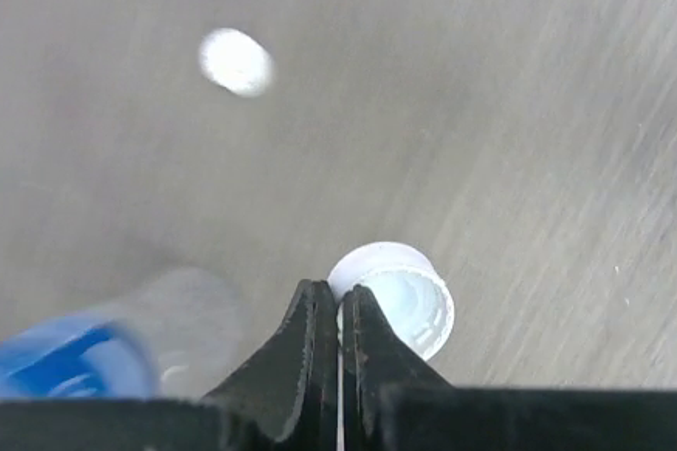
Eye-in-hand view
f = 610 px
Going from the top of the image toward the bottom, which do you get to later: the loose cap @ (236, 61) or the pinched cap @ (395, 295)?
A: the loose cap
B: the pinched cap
B
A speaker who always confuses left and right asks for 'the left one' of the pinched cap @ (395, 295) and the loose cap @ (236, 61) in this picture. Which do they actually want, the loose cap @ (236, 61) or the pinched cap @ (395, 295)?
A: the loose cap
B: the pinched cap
B
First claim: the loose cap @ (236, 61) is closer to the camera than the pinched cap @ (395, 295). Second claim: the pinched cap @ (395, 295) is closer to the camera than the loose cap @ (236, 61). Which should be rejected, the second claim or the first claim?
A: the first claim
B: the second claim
A
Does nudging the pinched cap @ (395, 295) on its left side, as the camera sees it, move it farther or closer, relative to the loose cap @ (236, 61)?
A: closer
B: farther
B
